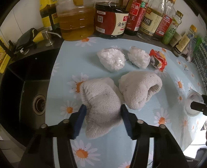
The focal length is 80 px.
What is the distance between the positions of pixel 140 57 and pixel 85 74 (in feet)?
0.416

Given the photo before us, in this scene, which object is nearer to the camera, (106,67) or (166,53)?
(106,67)

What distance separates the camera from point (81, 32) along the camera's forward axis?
0.629ft

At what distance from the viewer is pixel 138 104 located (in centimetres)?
9.8

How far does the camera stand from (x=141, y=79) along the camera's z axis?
0.341ft

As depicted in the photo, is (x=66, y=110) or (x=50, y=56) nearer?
(x=66, y=110)

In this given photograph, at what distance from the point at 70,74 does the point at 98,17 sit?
174 millimetres

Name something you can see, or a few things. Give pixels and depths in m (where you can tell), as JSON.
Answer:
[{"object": "black sink", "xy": [26, 90]}, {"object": "white knitted cloth", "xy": [102, 100], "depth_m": 0.103}, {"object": "daisy-print mat", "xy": [114, 148], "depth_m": 0.115}, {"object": "red-orange wrapper", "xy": [158, 59], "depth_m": 0.160}]

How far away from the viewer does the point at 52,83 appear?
0.151m

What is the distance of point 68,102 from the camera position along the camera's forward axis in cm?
14.2

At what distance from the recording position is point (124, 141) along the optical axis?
0.398ft

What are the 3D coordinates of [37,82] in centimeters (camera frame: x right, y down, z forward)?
(-37.7, -2.0, 34.0)

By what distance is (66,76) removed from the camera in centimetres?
16.2

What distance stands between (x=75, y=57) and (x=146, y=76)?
16.6 cm

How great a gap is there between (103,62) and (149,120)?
152 millimetres

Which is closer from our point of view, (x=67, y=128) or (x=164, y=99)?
(x=67, y=128)

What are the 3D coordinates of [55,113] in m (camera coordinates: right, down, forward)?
(-0.095, 0.053, 0.130)

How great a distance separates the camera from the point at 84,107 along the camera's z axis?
105 millimetres
